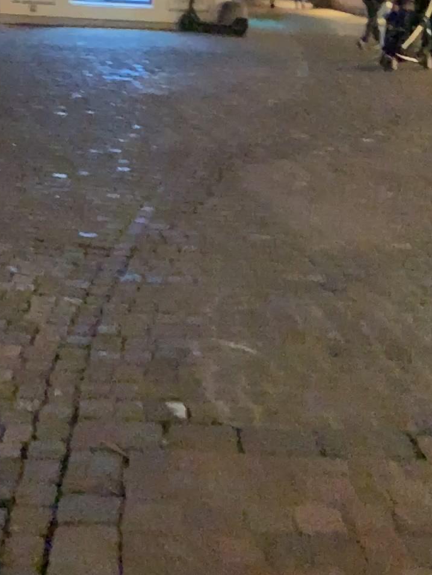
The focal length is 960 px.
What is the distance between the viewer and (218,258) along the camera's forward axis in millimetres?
4083

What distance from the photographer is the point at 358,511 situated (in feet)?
7.59

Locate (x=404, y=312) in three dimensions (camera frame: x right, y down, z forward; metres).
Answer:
(0.69, 0.09, 3.57)

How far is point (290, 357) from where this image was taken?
315 cm

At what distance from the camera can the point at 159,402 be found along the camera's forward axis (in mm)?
2806

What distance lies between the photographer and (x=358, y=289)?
12.4ft

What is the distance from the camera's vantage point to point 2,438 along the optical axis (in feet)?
8.37

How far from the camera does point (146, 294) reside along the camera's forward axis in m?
3.64

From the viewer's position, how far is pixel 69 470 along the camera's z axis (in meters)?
2.43

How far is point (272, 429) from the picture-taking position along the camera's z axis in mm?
2679
